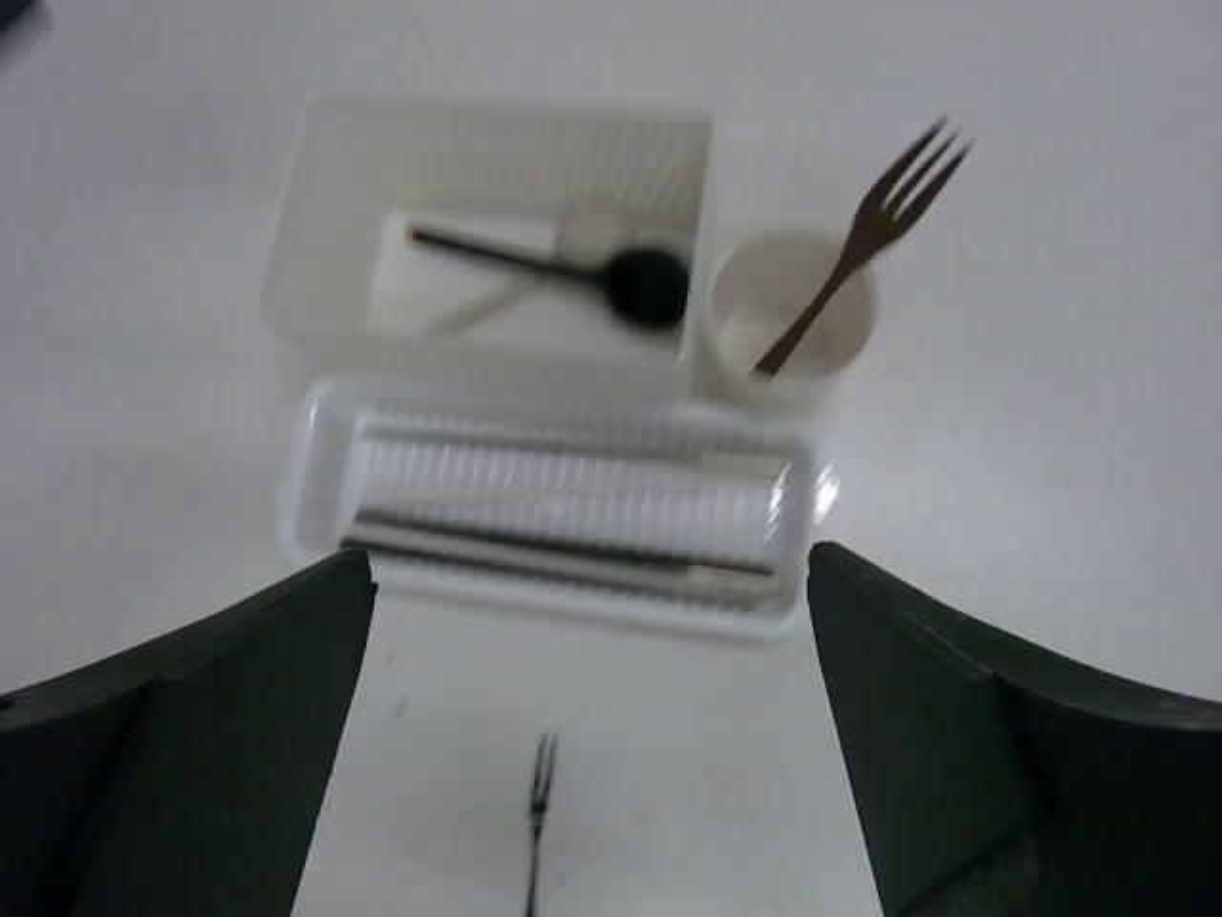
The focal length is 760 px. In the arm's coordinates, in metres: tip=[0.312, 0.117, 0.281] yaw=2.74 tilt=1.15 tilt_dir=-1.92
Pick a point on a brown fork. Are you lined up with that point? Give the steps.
Brown fork: pixel (888, 211)
Going straight down, the gripper lands at: (665, 631)
Gap right in the image ≈ 0.104 m
Gap up in the image ≈ 0.160 m
Image right, in the arm's axes = (cos(yaw), sin(yaw)) = (cos(2.74), sin(2.74)) = (-0.920, 0.391)
Image up, in the arm's axes = (-sin(yaw), cos(yaw)) = (-0.391, -0.920)
Move = gap right × image right + gap up × image up = 0.104 × (-0.920, 0.391) + 0.160 × (-0.391, -0.920) = (-0.158, -0.107) m
New position = tip + move = (0.312, 0.117) + (-0.158, -0.107) = (0.154, 0.010) m
Length of the move = √((-0.158)² + (-0.107)²) = 0.191 m
Lined up (within 0.02 m)? 0.191 ≥ 0.02, so no
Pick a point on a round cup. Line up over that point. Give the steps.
Round cup: pixel (774, 276)
Going straight down, the gripper lands at: (665, 631)
Gap right in the image ≈ 0.062 m
Gap up in the image ≈ 0.168 m
Image right, in the arm's axes = (cos(yaw), sin(yaw)) = (cos(2.74), sin(2.74)) = (-0.920, 0.391)
Image up, in the arm's axes = (-sin(yaw), cos(yaw)) = (-0.391, -0.920)
Move = gap right × image right + gap up × image up = 0.062 × (-0.920, 0.391) + 0.168 × (-0.391, -0.920) = (-0.123, -0.130) m
New position = tip + move = (0.312, 0.117) + (-0.123, -0.130) = (0.189, -0.013) m
Length of the move = √((-0.123)² + (-0.130)²) = 0.179 m
Lined up before moving (within 0.02 m)? 0.179 ≥ 0.02, so no
